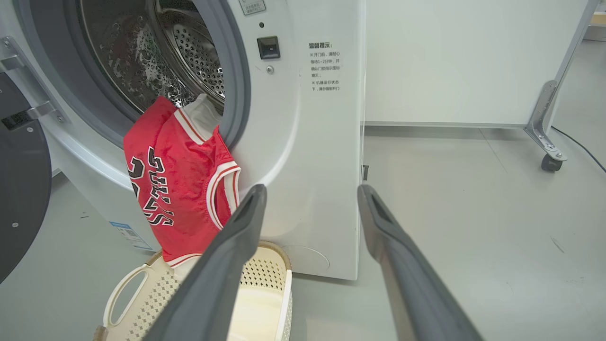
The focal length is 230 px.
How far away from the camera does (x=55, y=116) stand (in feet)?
1.12

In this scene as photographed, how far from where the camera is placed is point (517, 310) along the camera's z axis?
392 mm

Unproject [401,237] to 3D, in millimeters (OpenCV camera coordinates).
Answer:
(32, 22, 74)

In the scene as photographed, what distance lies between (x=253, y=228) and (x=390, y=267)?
46 mm

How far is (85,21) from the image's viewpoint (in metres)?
0.32

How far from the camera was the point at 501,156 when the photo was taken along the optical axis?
719 millimetres

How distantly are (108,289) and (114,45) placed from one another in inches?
20.56

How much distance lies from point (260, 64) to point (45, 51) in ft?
0.98

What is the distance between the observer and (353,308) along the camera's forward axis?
429 mm

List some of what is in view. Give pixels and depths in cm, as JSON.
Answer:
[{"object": "castor", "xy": [549, 164], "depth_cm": 63.9}, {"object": "clothes", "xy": [175, 184], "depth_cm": 34.1}]

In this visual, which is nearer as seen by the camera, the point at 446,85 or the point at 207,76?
the point at 207,76

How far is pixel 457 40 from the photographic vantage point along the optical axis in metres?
0.62

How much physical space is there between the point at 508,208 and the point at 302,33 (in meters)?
0.67

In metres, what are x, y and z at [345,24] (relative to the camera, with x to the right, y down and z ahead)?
(0.035, -0.115, 0.184)

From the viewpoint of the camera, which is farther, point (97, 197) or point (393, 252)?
point (97, 197)

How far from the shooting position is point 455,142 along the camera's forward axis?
0.80 metres

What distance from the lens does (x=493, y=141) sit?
30.69 inches

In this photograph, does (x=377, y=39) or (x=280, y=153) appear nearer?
(x=280, y=153)
